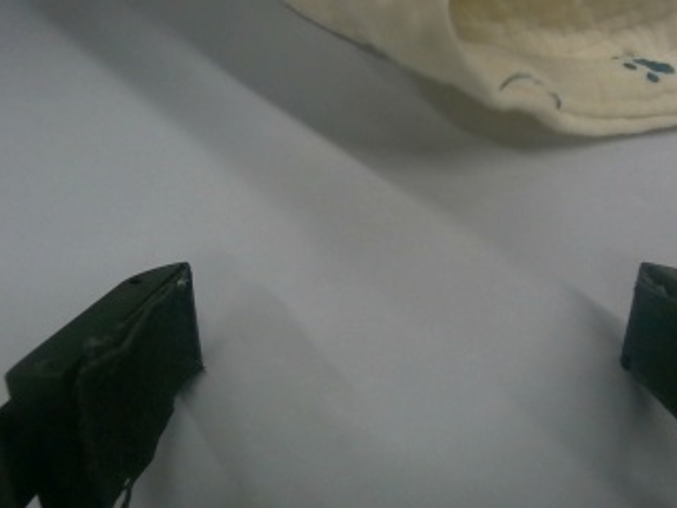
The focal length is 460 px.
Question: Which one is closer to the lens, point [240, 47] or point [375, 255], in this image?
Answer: point [375, 255]

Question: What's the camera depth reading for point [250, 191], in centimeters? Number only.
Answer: 13.1

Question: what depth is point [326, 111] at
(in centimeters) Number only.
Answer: 14.4

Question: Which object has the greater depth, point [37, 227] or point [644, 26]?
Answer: point [644, 26]

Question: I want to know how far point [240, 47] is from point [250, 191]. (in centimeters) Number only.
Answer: 5.8

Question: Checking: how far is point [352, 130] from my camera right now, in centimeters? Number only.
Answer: 14.0

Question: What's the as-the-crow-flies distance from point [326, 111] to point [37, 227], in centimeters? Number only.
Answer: 8.7

